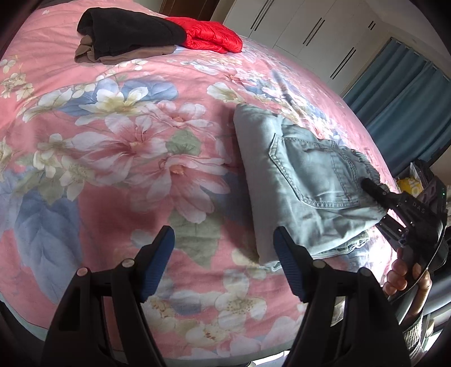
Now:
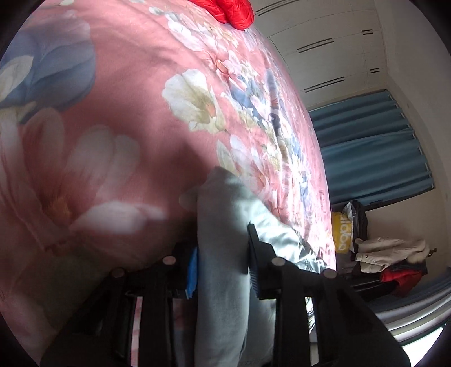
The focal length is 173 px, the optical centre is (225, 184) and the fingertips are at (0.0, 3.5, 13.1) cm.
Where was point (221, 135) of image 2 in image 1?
[242, 103]
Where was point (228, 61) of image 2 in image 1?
[238, 74]
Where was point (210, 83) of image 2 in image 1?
[229, 86]
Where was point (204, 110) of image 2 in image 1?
[229, 95]
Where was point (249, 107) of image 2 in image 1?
[262, 93]
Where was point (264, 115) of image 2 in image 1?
[276, 95]
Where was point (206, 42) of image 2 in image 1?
[219, 69]
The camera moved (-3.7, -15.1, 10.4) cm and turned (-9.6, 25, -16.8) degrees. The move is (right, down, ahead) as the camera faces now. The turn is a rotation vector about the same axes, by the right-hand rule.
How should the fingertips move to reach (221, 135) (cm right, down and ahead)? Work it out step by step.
Same point in image 1: (242, 103)
Lens distortion: too large to triangulate
Estimated depth ≈ 15.7 cm
Right of the camera ≈ -0.5 cm
Down from the camera ≈ -4.6 cm
Offset = (right, down, depth) − fingertips = (-0.5, -4.6, 15.7) − (0.0, 3.5, 13.1) = (-0.5, -8.1, 2.6) cm
Between the fingers? no
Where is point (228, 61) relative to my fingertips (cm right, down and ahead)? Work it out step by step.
Same point in image 1: (238, 74)
Lens distortion: too large to triangulate
Estimated depth ≈ 22.0 cm
Right of the camera ≈ 0.4 cm
Down from the camera ≈ -19.1 cm
Offset = (right, down, depth) − fingertips = (0.4, -19.1, 22.0) − (0.0, 3.5, 13.1) = (0.4, -22.6, 8.9) cm
Between the fingers? no
